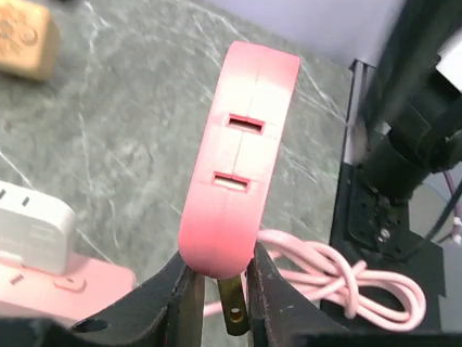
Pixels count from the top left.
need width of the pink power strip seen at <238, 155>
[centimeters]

1.6 cm

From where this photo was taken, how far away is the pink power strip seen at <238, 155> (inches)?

3.5 in

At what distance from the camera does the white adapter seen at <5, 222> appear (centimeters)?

22.7 cm

